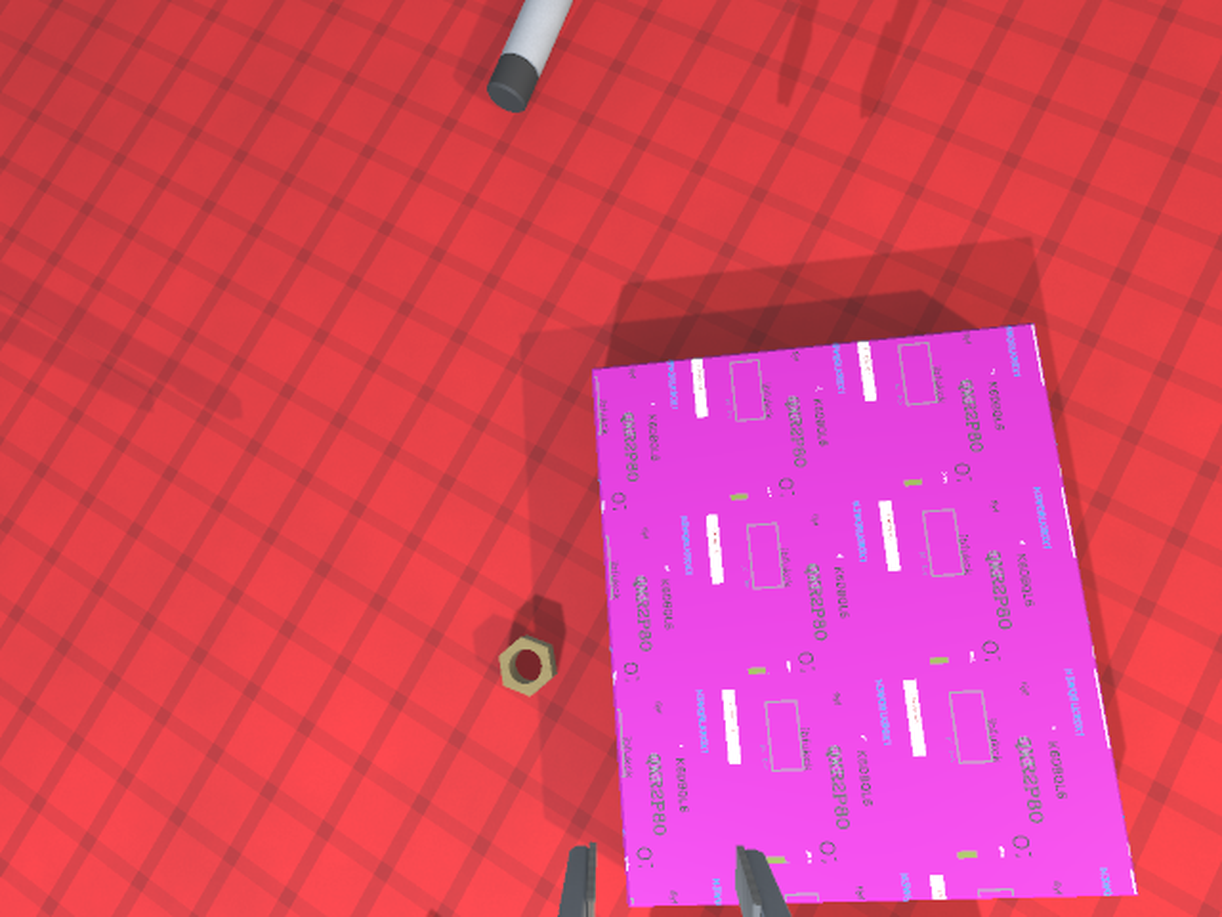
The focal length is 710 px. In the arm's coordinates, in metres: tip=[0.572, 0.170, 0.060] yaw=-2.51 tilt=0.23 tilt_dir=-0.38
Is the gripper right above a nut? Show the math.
Nut: at (512, 673)
Spot straight below the gripper: (680, 732)
Offset right in the picture: about -0.054 m
Offset up in the picture: about 0.013 m
Picture right, in the arm's axes = (cos(yaw), sin(yaw)) = (cos(-2.51), sin(-2.51)) = (-0.807, -0.590)
Picture up, in the arm's axes = (-sin(yaw), cos(yaw)) = (0.590, -0.807)
Move = offset right * picture right + offset up * picture up = -0.054 * (-0.807, -0.590) + 0.013 * (0.590, -0.807) = (0.051, 0.021) m
Target = tip + move = (0.572, 0.170) + (0.051, 0.021) = (0.623, 0.191) m
Length of the move = sqrt(0.051^2 + 0.021^2) = 0.055 m
Lined up (within 0.02 m)? 0.055 >= 0.02, so no
